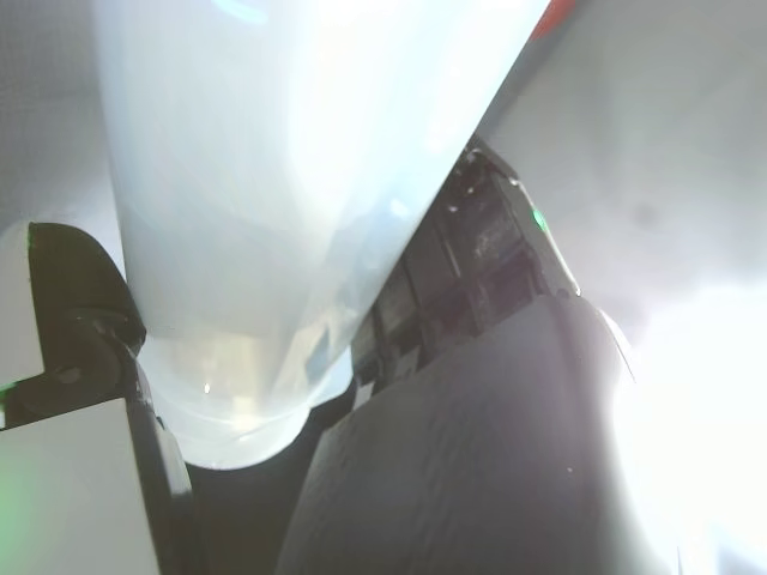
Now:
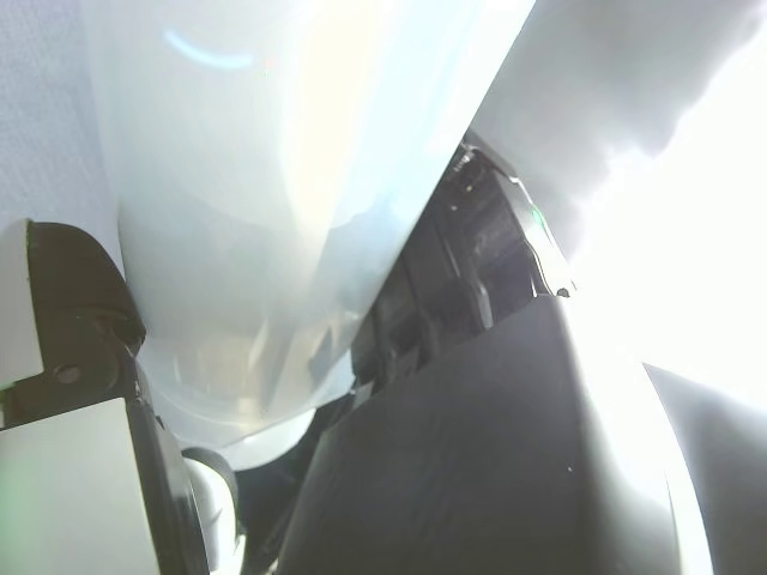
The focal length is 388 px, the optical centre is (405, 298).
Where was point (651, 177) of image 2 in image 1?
[736, 344]
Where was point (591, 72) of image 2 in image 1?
[707, 237]
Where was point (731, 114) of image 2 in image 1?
out of view
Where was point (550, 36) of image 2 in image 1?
[677, 194]
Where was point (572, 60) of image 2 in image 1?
[692, 221]
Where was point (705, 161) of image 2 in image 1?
out of view
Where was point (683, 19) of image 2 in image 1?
out of view
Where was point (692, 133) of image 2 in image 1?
out of view
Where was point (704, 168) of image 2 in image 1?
out of view
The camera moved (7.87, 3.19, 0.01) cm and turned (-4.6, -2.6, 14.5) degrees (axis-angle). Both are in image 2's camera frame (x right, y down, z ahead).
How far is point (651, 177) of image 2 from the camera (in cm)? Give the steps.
Same point in image 1: (736, 344)
Lens distortion: small
Without the rotation = (736, 344) rotated by (4.6, 2.6, -14.5) degrees = (765, 224)
Disparity in x = 765 - 651 = 114 px
Pixels from centre = 765 - 405 = 360 px
Depth = (focal length · move right - pixels from centre · move ahead) / disparity = (388 · 7.87 - 360 · 0.01) / 114 = (3053.56 - 3.6) / 114 = 3049.96 / 114 = 26.8 cm
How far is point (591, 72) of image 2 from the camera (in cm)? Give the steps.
Same point in image 1: (707, 237)
Lens distortion: small
Without the rotation = (707, 237) rotated by (4.6, 2.6, -14.5) degrees = (713, 121)
Disparity in x = 713 - 591 = 122 px
Pixels from centre = 713 - 405 = 308 px
Depth = (focal length · move right - pixels from centre · move ahead) / disparity = (388 · 7.87 - 308 · 0.01) / 122 = (3053.56 - 3.08) / 122 = 3050.48 / 122 = 25.0 cm
